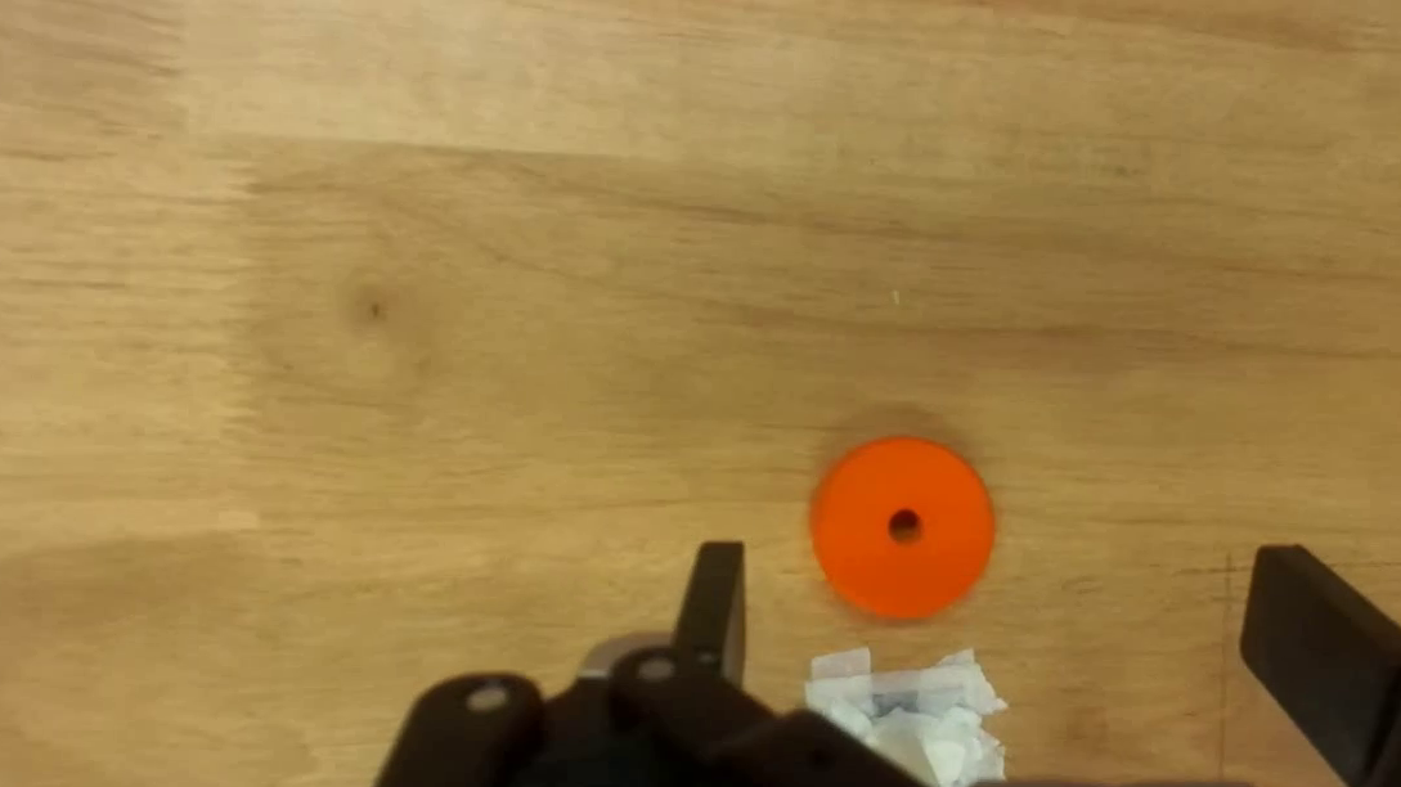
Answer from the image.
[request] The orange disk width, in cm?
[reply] 3.6 centimeters
